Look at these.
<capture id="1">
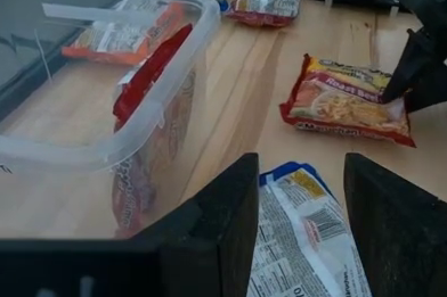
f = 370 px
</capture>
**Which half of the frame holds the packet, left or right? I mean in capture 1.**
right

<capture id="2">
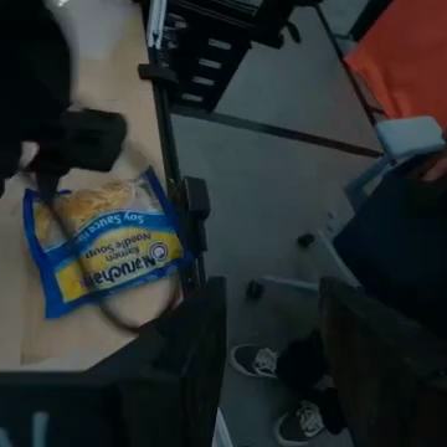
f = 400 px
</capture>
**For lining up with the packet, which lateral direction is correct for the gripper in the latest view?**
left

